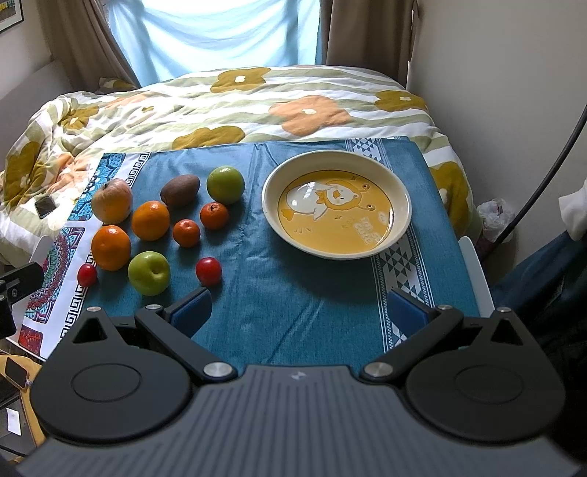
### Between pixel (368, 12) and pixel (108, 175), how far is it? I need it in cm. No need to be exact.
approx. 145 cm

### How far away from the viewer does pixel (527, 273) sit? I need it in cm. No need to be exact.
approx. 35 cm

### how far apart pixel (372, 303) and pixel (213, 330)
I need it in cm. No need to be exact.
approx. 18 cm

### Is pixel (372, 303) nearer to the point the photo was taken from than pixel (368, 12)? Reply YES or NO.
YES

